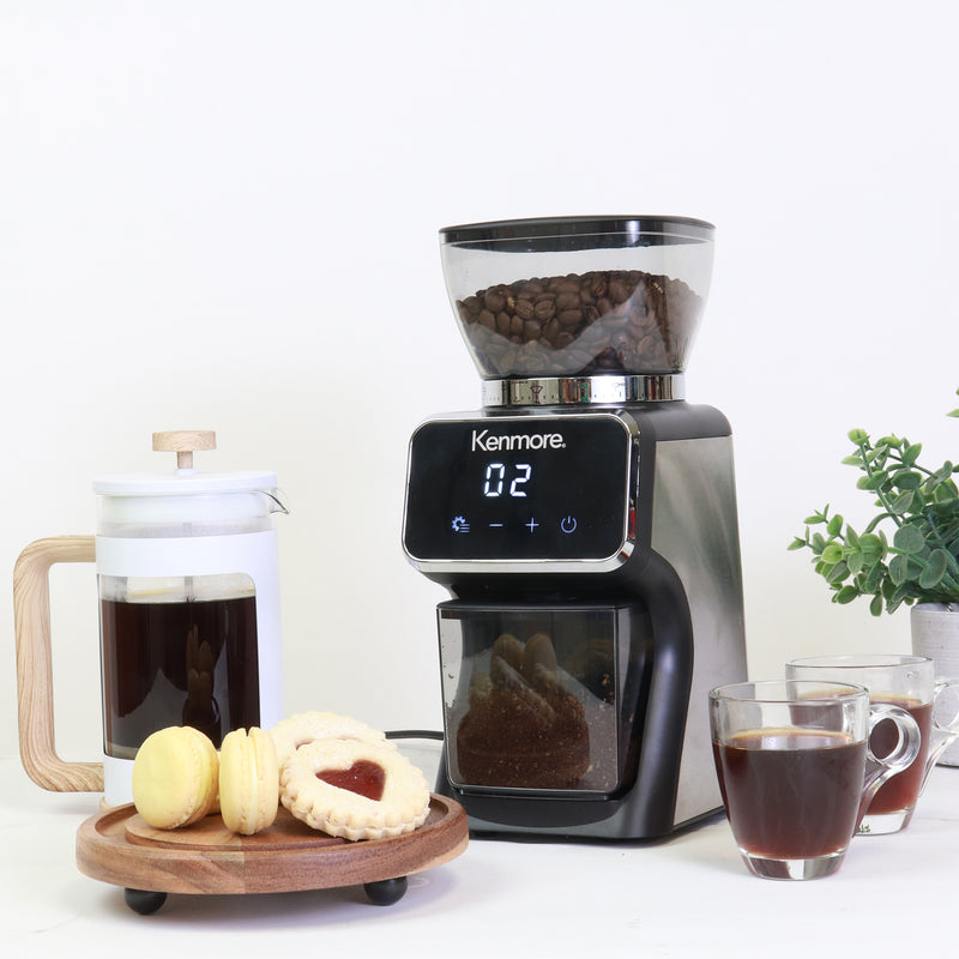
[request] I need to know: is the kenmore coffee grinder at (580,529) over 2 metres from the camera?
[reply] no
[request] Guess how far the french press at (161,615) is from the lens. Report lengths in m.
[reply] approximately 1.30 metres
[request] Find the depth of the round wooden tray at (260,855). Report lengths in m.
[reply] approximately 1.10 metres
[request] Quick one: the point at (366,121) nearer the lens than the glass coffee mug at (801,768)?
[reply] no
[request] What's the camera depth reading for the point at (947,438) in m?
[reply] approximately 1.69 metres
[request] what is distance of the point at (142,225) to the camera
Report lengths in m.
[reply] approximately 1.71 metres
[request] Length of the straight line joining the french press at (161,615) and the kenmore coffee grinder at (580,529) in m?
[reply] approximately 0.26 metres
[request] camera to the point at (575,357) distance pls
Report lengths in m.
[reply] approximately 1.29 metres
